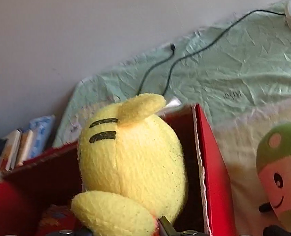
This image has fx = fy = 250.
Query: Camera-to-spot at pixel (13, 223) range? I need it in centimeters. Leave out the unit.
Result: 30.5
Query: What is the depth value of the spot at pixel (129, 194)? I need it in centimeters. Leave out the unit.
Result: 12.3
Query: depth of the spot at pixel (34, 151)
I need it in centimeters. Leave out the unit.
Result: 61.6
